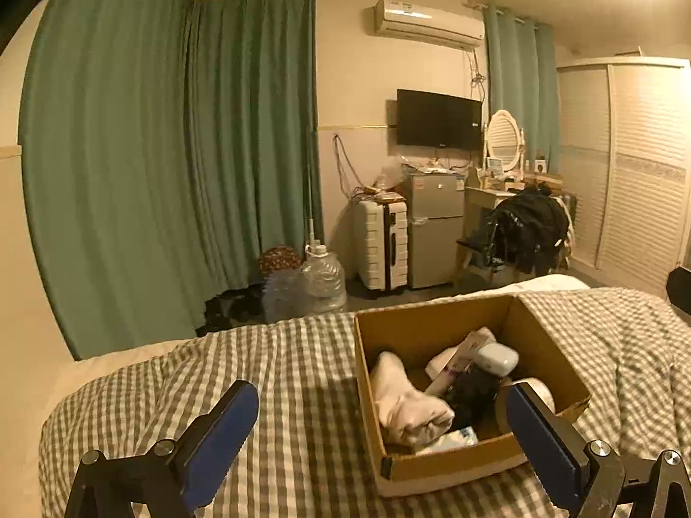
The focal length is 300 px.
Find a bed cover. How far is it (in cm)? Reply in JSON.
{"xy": [304, 503], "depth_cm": 23.1}
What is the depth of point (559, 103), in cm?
208.2
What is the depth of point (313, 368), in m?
0.388
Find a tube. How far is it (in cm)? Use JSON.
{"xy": [454, 367], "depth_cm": 31.9}
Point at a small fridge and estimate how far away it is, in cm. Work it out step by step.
Pixel: (435, 230)
Opposite edges: (431, 286), (436, 172)
Span in pixels = √((436 − 431)² + (286 − 172)²) = 114 px
Actual span ≈ 77.7 cm
Depth = focal length × actual span / span in pixels = 300 × 77.7 / 114 = 204.5 cm
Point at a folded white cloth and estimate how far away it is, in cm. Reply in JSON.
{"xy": [408, 404], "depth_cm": 28.9}
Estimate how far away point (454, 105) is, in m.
1.899
